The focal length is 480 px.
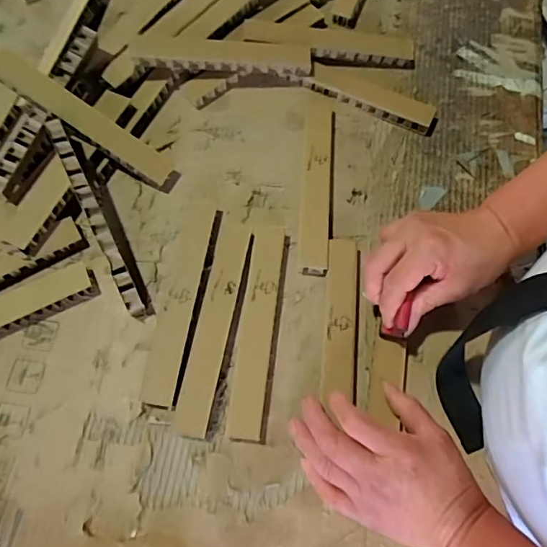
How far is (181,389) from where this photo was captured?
0.429 meters

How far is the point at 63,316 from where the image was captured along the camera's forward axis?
0.462 m

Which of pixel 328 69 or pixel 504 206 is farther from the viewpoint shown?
pixel 328 69

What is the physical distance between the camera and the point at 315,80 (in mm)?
532

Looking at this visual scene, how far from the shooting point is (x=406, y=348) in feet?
1.445

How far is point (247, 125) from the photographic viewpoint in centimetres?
52.8

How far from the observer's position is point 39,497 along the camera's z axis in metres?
0.411

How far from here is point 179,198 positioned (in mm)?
501

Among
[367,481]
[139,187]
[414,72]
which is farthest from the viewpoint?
[414,72]

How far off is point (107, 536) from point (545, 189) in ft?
1.478

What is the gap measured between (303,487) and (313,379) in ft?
0.297

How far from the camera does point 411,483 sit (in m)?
0.363

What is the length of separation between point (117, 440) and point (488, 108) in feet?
1.720

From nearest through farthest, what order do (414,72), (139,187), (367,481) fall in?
(367,481)
(139,187)
(414,72)

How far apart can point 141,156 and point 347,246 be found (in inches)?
9.10

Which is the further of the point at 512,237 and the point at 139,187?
the point at 139,187

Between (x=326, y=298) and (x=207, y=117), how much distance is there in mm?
248

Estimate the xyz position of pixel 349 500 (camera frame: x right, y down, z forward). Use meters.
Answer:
(0.061, 0.181, 0.386)

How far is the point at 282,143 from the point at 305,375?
252 millimetres

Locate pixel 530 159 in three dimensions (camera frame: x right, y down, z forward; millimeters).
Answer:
(284, -126, 516)

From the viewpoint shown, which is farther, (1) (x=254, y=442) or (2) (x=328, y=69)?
(2) (x=328, y=69)

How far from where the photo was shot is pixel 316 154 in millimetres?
501

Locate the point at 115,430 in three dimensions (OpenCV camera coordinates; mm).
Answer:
(-139, 139, 429)
